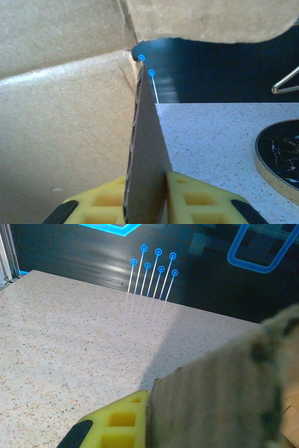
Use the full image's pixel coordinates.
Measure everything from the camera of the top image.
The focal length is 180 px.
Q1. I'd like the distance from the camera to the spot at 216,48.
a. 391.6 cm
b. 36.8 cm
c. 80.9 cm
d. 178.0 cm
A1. b

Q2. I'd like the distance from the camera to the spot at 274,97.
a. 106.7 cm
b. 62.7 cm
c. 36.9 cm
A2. c

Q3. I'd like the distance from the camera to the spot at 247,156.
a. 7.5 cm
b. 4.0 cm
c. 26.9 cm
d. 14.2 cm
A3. c

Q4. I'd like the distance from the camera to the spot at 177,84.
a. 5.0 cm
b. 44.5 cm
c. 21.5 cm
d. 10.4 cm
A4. b

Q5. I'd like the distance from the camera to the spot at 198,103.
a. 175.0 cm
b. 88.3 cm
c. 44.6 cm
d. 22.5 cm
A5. c

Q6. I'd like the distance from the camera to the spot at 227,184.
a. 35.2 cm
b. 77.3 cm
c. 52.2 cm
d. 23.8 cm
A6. d

